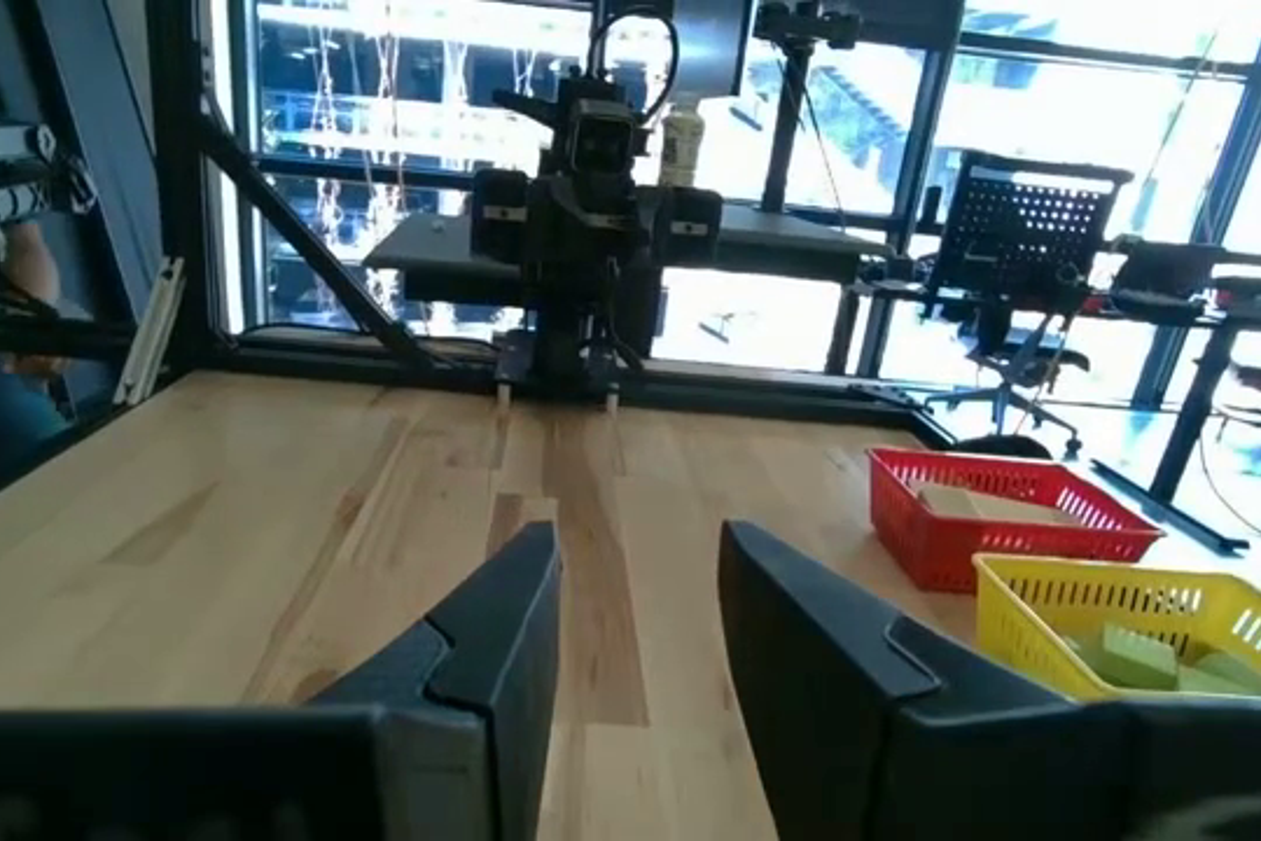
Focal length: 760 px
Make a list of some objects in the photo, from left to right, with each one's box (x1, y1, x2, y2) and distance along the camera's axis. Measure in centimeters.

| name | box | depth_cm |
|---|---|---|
| red plastic basket | [869, 449, 1163, 593] | 47.3 |
| wooden block | [913, 481, 1077, 526] | 51.5 |
| black office chair | [925, 152, 1133, 456] | 244.9 |
| green block | [1088, 624, 1179, 691] | 37.2 |
| green block | [1177, 666, 1252, 696] | 36.4 |

